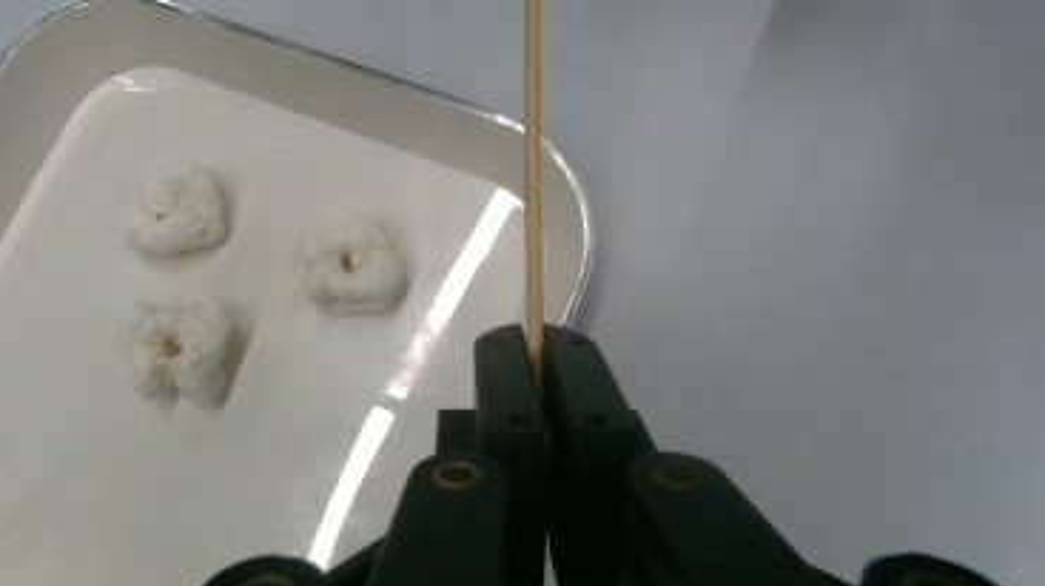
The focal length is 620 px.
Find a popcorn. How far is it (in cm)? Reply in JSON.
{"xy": [351, 263], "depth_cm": 14.1}
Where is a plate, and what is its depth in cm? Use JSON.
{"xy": [66, 493], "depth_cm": 14.3}
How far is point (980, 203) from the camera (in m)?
0.14
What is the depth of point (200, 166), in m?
0.15
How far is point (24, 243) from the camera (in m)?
0.16
